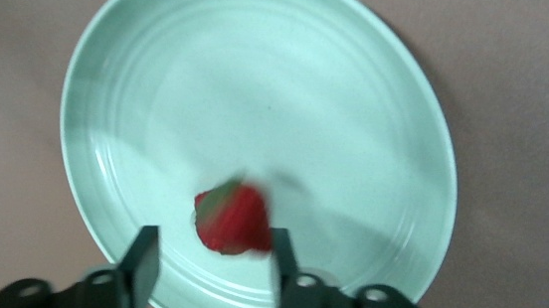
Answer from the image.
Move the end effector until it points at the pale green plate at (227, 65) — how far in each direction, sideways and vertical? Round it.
Just 0 centimeters right and 9 centimeters up.
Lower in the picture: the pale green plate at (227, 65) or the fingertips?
The fingertips are lower in the picture.
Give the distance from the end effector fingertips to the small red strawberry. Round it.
Around 3 centimeters to the small red strawberry.
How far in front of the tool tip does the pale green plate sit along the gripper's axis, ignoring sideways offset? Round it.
Approx. 4 centimeters.
